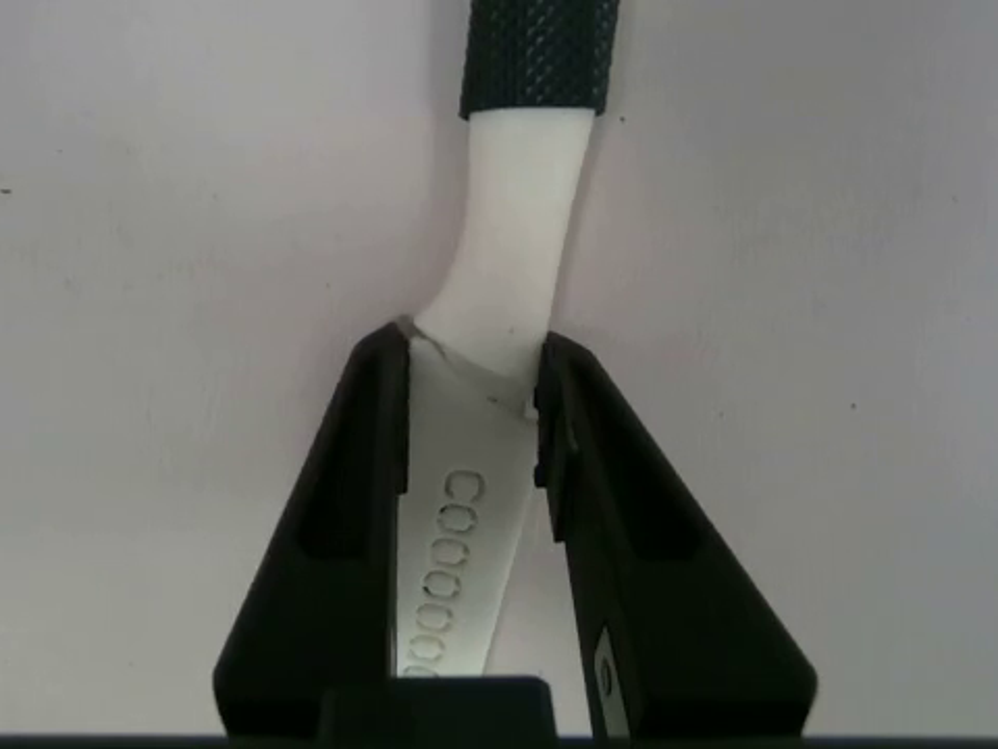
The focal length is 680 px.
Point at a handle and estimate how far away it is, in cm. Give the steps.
Position in the image: (541, 40)
Edges: (466, 59), (610, 59)
Size in pixels = 610 - 466 = 144 px
True size ~ 2.1 cm
Distance from the camera = focal length * true size / size in pixels = 680 * 2.1 / 144 = 9.9 cm
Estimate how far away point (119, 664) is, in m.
0.144
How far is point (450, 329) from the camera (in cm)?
11.4
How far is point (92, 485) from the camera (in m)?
0.129
